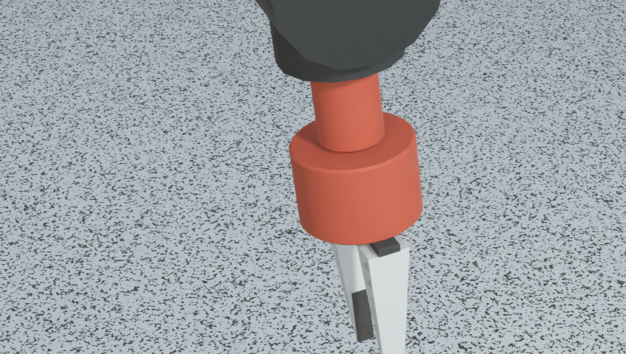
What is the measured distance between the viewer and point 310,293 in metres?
2.655

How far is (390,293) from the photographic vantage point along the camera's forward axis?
40.33 inches

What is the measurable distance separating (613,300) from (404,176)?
5.607 feet

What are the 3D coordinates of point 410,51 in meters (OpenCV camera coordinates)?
(0.223, -0.285, 3.527)

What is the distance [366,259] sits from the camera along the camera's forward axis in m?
1.022

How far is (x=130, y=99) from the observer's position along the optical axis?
332.2 cm

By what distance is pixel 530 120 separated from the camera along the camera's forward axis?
3221 mm

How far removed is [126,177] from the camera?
9.903 ft

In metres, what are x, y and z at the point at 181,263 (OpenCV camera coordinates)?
(-0.232, 0.154, 2.741)

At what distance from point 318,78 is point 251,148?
85.70 inches

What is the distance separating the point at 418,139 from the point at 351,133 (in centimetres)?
217.6

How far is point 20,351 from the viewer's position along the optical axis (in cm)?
251.0

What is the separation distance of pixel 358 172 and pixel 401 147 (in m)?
0.036

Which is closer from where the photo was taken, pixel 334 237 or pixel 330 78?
pixel 330 78

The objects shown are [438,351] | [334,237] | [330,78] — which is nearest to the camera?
[330,78]

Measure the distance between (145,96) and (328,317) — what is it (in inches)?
36.74

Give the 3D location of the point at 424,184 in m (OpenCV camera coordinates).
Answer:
(0.215, 0.014, 2.988)

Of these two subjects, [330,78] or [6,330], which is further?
[6,330]

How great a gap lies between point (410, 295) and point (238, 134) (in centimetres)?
68.2

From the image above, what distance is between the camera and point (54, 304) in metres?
2.628

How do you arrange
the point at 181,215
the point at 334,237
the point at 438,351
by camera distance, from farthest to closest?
the point at 181,215, the point at 438,351, the point at 334,237

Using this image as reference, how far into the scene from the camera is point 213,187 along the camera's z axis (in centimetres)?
298.0
